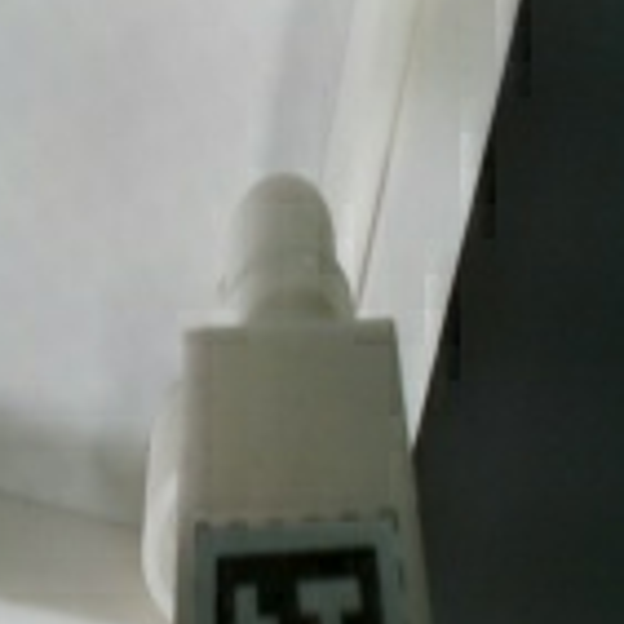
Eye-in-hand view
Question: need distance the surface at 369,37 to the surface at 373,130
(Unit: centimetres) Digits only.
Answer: 1.4

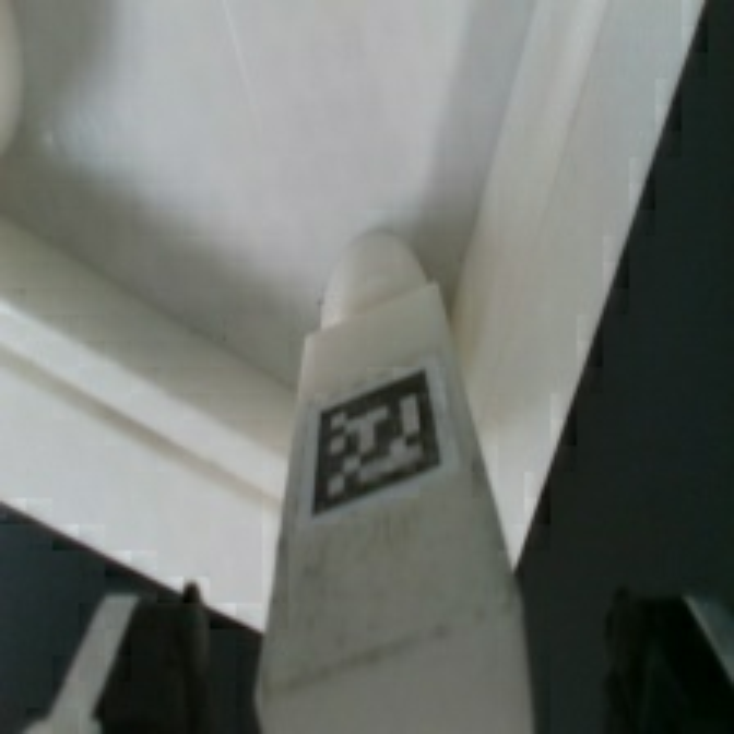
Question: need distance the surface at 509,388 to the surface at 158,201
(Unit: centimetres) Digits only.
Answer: 9.7

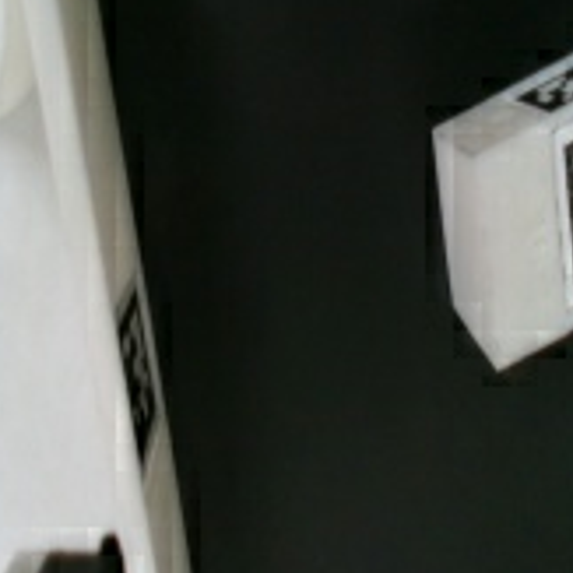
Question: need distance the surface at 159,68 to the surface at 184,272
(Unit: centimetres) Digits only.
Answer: 3.1

